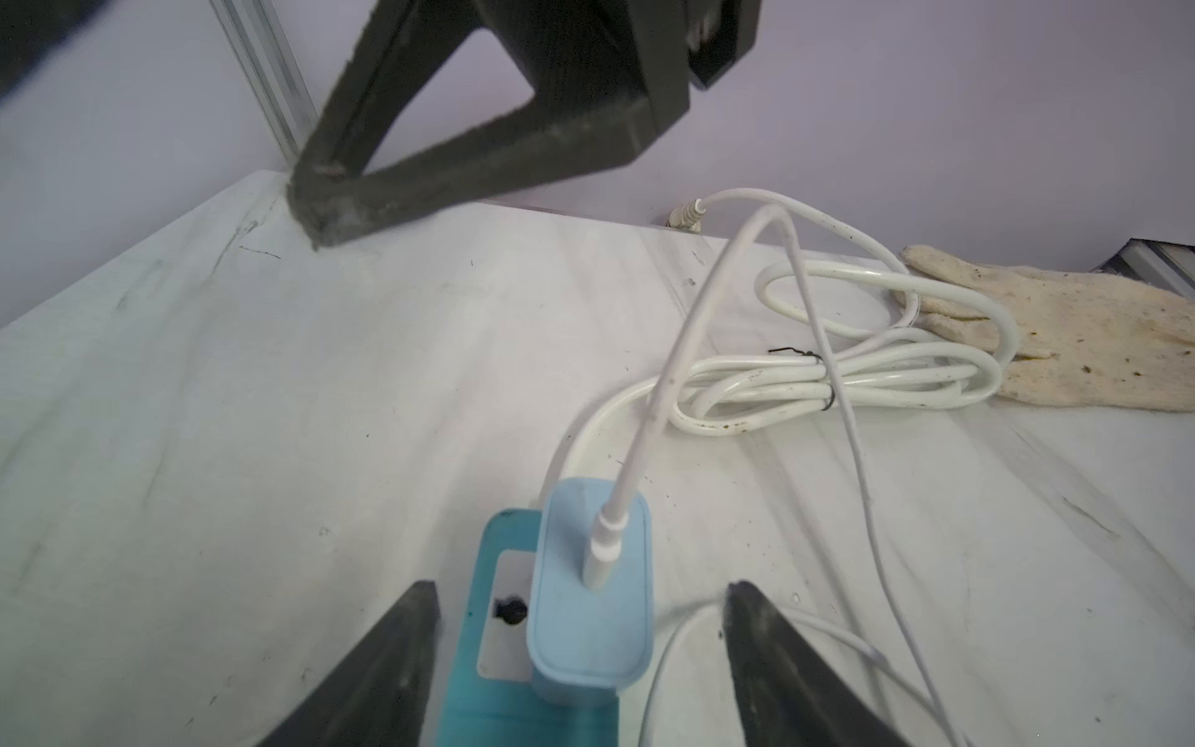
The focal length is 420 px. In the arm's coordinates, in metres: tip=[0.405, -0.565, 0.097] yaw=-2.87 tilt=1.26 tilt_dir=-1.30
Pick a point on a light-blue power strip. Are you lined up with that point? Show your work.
Light-blue power strip: at (465, 704)
Spot straight below the gripper: (591, 604)
Offset right in the picture ≈ -0.036 m
Offset up in the picture ≈ -0.011 m
Picture right, in the arm's axes = (cos(yaw), sin(yaw)) = (cos(-2.87), sin(-2.87)) = (-0.963, -0.268)
Picture up, in the arm's axes = (-sin(yaw), cos(yaw)) = (0.268, -0.963)
Move = offset right × picture right + offset up × picture up = -0.036 × (-0.963, -0.268) + (-0.011) × (0.268, -0.963) = (0.032, 0.020) m
New position = tip + move = (0.405, -0.565) + (0.032, 0.020) = (0.437, -0.545) m
Length of the move = √(0.032² + 0.020²) = 0.038 m
Lined up (within 0.02 m)? 0.038 ≥ 0.02, so no
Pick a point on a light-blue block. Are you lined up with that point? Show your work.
Light-blue block: at (586, 640)
Spot straight below the gripper: (591, 604)
Offset right in the picture ≈ -0.001 m
Offset up in the picture ≈ -0.006 m
Picture right, in the arm's axes = (cos(yaw), sin(yaw)) = (cos(-2.87), sin(-2.87)) = (-0.963, -0.268)
Picture up, in the arm's axes = (-sin(yaw), cos(yaw)) = (0.268, -0.963)
Move = offset right × picture right + offset up × picture up = -0.001 × (-0.963, -0.268) + (-0.006) × (0.268, -0.963) = (-0.001, 0.006) m
New position = tip + move = (0.405, -0.565) + (-0.001, 0.006) = (0.404, -0.559) m
Length of the move = √((-0.001)² + 0.006²) = 0.006 m
Lined up (within 0.02 m)? 0.006 < 0.02, so yes
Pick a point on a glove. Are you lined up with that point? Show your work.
Glove: at (1066, 336)
Spot straight below the gripper: (591, 604)
Offset right in the picture ≈ 0.296 m
Offset up in the picture ≈ 0.166 m
Picture right, in the arm's axes = (cos(yaw), sin(yaw)) = (cos(-2.87), sin(-2.87)) = (-0.963, -0.268)
Picture up, in the arm's axes = (-sin(yaw), cos(yaw)) = (0.268, -0.963)
Move = offset right × picture right + offset up × picture up = 0.296 × (-0.963, -0.268) + 0.166 × (0.268, -0.963) = (-0.241, -0.239) m
New position = tip + move = (0.405, -0.565) + (-0.241, -0.239) = (0.164, -0.804) m
Length of the move = √((-0.241)² + (-0.239)²) = 0.339 m
Lined up (within 0.02 m)? 0.339 ≥ 0.02, so no
